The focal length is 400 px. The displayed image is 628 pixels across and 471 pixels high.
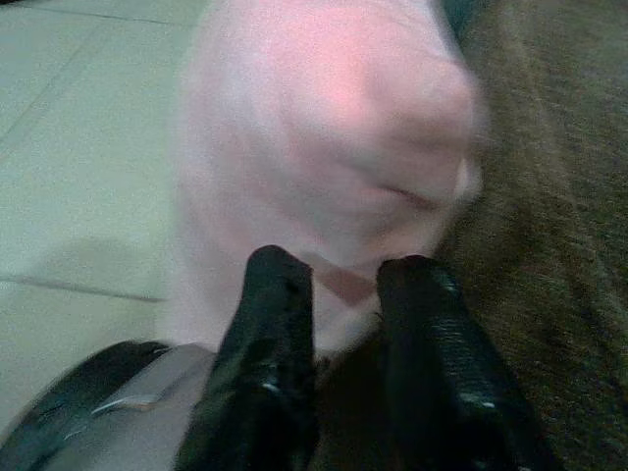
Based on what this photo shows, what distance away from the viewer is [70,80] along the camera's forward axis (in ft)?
2.30

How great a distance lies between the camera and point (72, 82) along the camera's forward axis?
69.7 cm

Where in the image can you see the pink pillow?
(324, 128)

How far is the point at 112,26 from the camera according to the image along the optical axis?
0.79 meters

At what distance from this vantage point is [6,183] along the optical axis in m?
0.56

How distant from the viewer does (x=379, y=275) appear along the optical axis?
96mm

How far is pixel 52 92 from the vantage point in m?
0.68

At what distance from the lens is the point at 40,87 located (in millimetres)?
689
